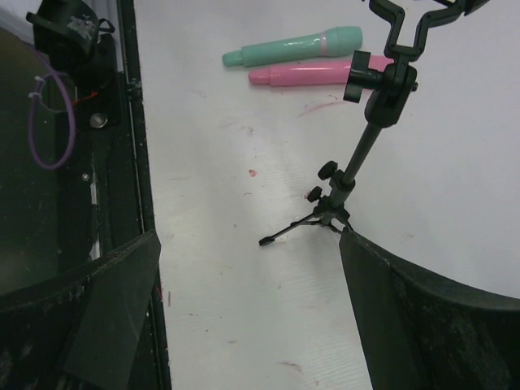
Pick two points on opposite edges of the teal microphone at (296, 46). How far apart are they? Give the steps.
Physical size ≈ 23.5 cm
Endpoints: (223, 54), (362, 39)
Apparent size = √((362 - 223)² + (54 - 39)²) = 140 px
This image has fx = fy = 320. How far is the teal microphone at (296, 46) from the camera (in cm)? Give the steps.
Depth = focal length · physical size / apparent size = 320 · 23.5 / 140 = 53.7 cm
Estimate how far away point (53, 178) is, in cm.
50.4
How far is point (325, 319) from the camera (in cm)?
41.7
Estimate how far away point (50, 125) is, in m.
0.537
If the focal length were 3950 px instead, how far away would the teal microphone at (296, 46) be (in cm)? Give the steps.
Depth = focal length · physical size / apparent size = 3950 · 23.5 / 140 = 663.0 cm
